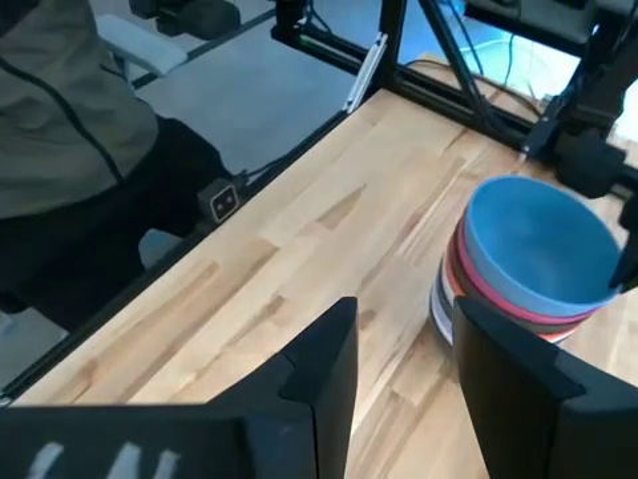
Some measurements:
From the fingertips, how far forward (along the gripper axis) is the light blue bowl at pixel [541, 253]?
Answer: About 0.320 meters.
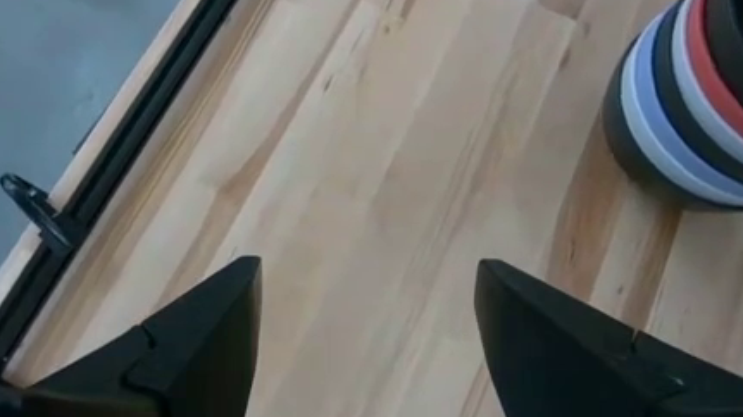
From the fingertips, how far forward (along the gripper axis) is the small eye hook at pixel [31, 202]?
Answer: About 0.275 meters.
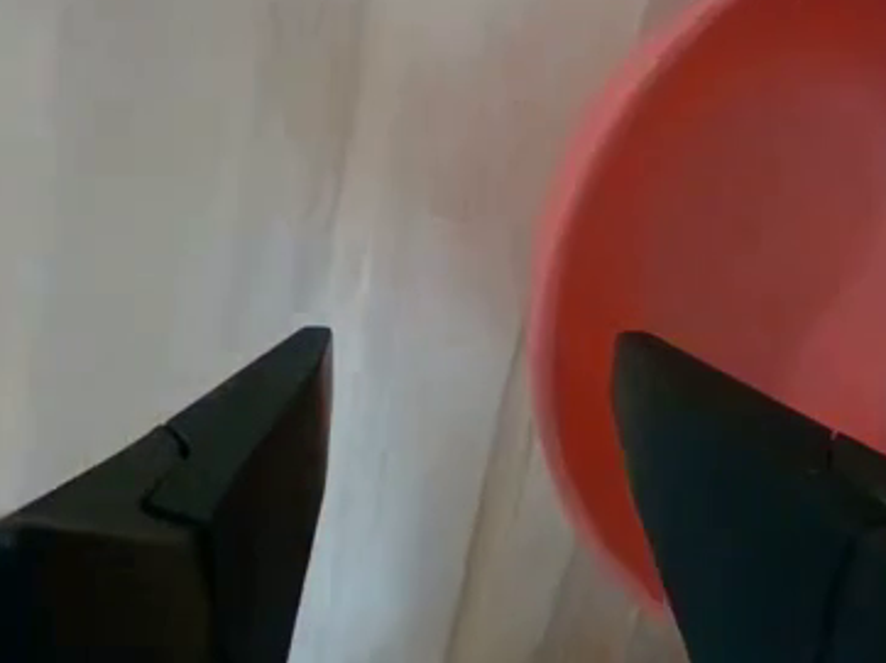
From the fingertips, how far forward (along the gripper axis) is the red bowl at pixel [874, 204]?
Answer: About 0.097 meters.
